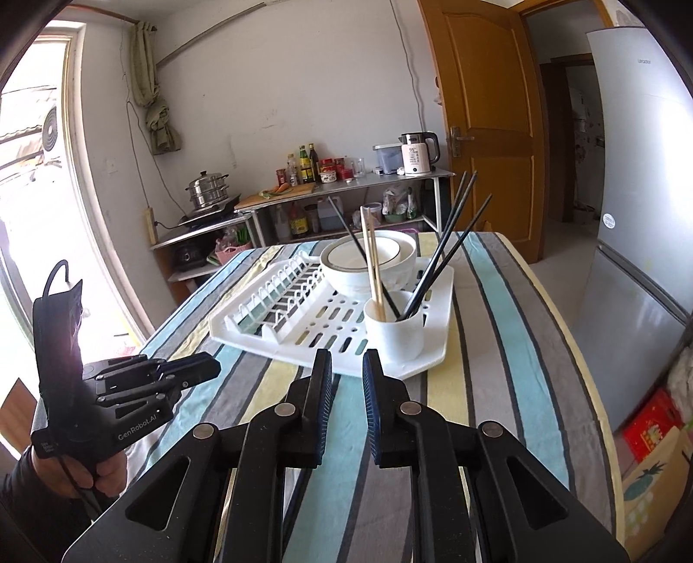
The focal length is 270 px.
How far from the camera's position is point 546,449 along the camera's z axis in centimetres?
16.7

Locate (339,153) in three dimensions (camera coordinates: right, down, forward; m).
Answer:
(-0.032, -0.897, 1.583)

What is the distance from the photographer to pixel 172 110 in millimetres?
1299

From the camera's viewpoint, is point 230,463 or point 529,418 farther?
point 529,418

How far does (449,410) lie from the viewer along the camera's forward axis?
243 mm

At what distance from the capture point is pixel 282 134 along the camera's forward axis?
4.945 ft

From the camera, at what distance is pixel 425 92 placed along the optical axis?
1367 millimetres

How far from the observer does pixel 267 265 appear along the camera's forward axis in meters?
0.64

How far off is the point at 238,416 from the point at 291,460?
0.849ft

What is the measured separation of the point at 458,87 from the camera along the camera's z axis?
1059 millimetres

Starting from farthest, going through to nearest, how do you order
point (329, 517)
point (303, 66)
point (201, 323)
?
point (303, 66)
point (201, 323)
point (329, 517)

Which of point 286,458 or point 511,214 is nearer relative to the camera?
point 286,458

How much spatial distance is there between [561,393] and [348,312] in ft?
1.07

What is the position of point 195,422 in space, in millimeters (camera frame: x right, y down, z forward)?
(-188, 166, 271)

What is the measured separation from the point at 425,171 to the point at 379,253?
1051mm

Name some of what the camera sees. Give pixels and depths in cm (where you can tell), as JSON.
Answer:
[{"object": "steamer pot", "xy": [208, 188], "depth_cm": 136.0}, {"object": "white dish rack", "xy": [277, 342], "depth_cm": 36.6}, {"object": "silver fridge", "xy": [641, 216]}, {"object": "white utensil cup", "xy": [396, 329], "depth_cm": 27.5}]

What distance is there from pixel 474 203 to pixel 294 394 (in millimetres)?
1671

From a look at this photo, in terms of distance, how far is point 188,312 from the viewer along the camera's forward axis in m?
0.51
